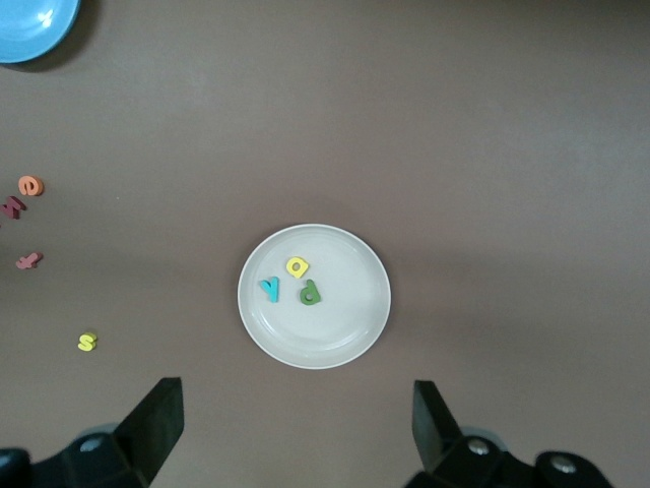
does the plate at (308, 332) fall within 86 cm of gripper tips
yes
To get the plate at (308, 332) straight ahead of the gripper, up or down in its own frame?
down
